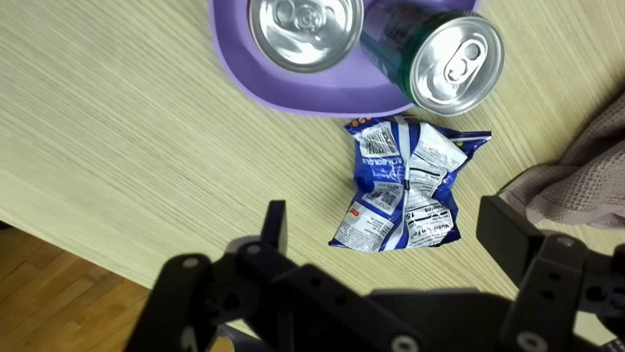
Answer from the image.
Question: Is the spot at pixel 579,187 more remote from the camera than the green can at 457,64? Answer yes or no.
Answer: Yes.

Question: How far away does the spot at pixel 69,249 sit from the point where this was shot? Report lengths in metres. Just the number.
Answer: 0.360

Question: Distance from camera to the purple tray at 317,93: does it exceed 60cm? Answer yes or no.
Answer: No.

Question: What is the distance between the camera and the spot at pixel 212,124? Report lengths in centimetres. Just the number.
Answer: 30.7

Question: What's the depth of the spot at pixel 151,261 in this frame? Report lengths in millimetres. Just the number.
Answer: 383

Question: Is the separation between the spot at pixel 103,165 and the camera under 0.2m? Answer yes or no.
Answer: No.

